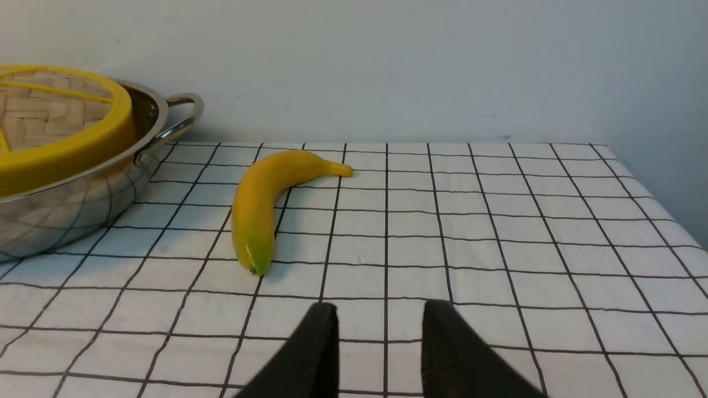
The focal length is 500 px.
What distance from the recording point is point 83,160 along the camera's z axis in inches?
16.20

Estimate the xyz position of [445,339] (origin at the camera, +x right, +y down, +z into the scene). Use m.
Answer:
(0.015, 0.025, 0.094)

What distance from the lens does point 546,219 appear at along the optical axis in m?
0.471

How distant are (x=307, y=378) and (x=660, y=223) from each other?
1.551ft

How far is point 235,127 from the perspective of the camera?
0.617m

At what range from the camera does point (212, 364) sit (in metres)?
0.333

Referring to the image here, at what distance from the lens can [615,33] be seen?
0.532 meters

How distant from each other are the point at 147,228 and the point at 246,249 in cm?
12.8

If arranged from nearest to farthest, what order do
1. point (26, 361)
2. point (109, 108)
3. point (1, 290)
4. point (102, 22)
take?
point (26, 361)
point (1, 290)
point (109, 108)
point (102, 22)

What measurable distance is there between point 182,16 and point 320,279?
0.337 metres

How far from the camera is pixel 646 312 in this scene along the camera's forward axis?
1.200ft

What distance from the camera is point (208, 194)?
1.695ft

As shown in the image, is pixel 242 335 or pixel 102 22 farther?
pixel 102 22

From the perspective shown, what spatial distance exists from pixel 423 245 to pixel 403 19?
250 millimetres

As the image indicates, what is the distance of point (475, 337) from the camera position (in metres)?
0.097

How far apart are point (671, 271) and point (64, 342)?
0.459 metres

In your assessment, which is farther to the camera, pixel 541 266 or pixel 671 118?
pixel 671 118

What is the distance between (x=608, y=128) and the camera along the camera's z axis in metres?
0.596

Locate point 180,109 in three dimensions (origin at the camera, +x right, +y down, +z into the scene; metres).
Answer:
(-0.211, -0.113, 0.576)

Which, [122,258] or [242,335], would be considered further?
[122,258]

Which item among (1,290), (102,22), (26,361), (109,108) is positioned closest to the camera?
(26,361)

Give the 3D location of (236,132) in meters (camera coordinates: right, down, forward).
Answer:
(-0.158, -0.094, 0.620)

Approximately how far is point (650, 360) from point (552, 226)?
155mm
